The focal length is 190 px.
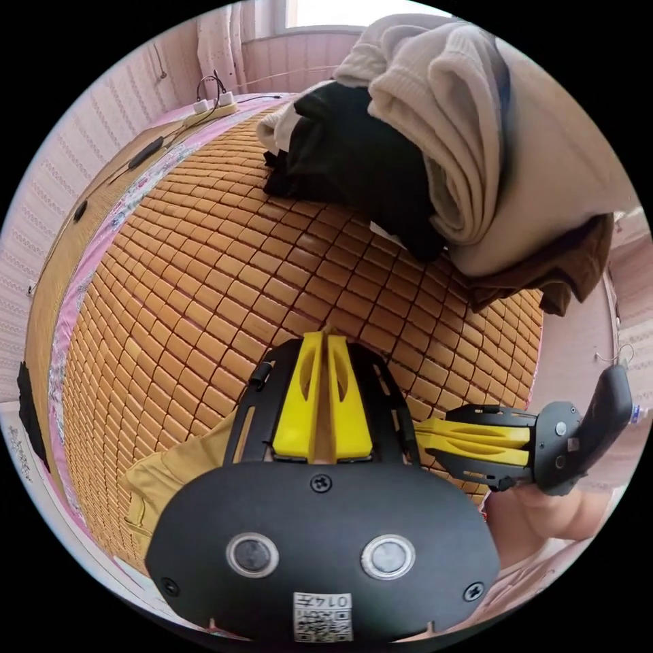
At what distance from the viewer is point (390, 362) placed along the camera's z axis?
0.774 ft
